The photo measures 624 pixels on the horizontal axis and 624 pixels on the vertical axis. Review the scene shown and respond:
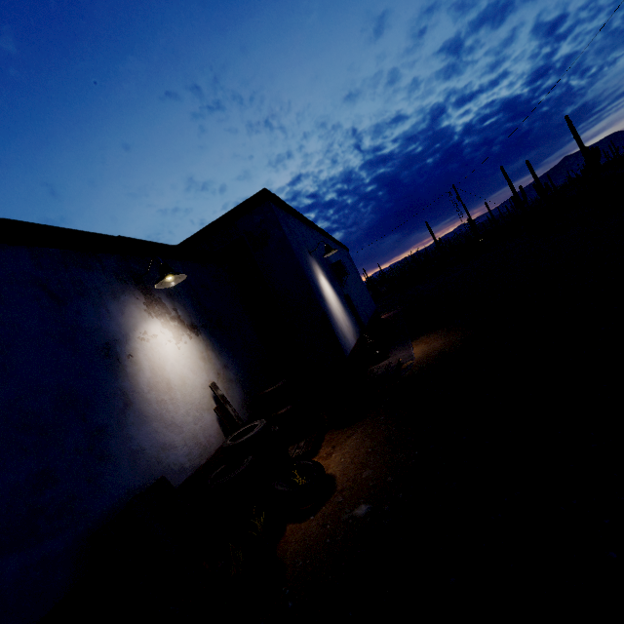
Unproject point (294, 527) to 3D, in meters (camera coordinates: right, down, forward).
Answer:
(-0.18, 2.33, 3.36)

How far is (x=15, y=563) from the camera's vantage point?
7.46ft

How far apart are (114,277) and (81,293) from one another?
0.61 metres

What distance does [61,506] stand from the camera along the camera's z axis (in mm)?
2658

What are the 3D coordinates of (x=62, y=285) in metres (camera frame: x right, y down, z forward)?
(-2.84, -0.31, 3.56)

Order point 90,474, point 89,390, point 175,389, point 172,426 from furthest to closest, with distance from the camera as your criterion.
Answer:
point 175,389, point 172,426, point 89,390, point 90,474

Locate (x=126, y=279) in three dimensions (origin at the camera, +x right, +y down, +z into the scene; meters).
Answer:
(-2.64, -0.46, 4.44)

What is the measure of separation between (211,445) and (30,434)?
2202 mm

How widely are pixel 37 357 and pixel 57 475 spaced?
111 centimetres

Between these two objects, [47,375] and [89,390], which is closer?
[47,375]

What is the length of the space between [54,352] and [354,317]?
842cm

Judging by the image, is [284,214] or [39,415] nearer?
[39,415]

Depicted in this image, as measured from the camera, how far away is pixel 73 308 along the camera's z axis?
11.6ft

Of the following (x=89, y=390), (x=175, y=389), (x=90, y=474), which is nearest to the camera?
(x=90, y=474)

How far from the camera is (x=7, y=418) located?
2598 mm

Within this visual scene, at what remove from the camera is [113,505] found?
301cm

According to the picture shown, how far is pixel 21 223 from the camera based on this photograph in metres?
3.36

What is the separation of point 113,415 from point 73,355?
30.3 inches

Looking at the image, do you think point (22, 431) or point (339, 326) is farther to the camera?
point (339, 326)

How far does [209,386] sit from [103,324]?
1.76 meters

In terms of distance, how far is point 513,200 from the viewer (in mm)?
40750

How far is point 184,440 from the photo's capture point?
13.4ft

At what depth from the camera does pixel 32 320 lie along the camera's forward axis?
10.2 ft
